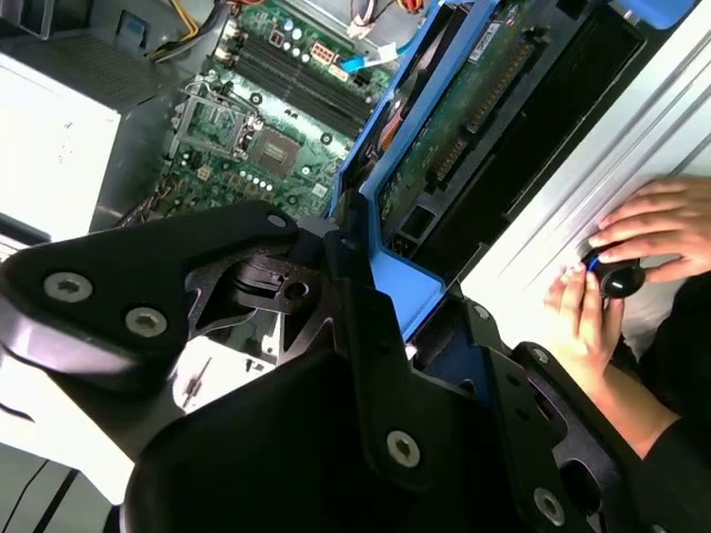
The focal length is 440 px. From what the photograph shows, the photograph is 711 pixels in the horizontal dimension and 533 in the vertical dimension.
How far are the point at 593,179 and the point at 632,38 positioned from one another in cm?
41.5

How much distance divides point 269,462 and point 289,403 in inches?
0.45

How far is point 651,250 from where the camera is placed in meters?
0.45

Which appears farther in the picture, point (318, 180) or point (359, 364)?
point (318, 180)

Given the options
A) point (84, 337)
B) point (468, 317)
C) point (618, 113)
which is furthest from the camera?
point (618, 113)

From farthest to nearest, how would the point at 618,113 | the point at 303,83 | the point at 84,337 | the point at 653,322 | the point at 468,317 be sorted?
the point at 653,322, the point at 618,113, the point at 303,83, the point at 468,317, the point at 84,337

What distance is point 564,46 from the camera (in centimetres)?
10.5

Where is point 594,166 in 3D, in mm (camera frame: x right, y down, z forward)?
(254, -104, 459)

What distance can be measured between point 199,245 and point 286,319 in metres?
0.04

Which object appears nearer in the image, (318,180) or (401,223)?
(401,223)

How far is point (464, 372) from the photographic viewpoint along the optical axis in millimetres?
108

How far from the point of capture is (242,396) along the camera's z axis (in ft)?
0.23

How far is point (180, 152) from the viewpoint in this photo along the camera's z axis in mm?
436

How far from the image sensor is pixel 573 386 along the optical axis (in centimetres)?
11.5

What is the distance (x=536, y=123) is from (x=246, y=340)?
324 millimetres

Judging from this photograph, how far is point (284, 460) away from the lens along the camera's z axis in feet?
0.21

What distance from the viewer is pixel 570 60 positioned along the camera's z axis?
0.11 meters

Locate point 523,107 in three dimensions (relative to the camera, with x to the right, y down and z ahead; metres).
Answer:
(0.044, -0.040, 0.112)

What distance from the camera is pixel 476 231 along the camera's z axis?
0.426 ft

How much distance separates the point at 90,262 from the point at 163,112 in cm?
34.3

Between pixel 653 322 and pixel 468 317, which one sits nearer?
pixel 468 317

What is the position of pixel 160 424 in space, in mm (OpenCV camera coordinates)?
(-29, 24, 66)

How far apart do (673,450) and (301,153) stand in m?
0.61
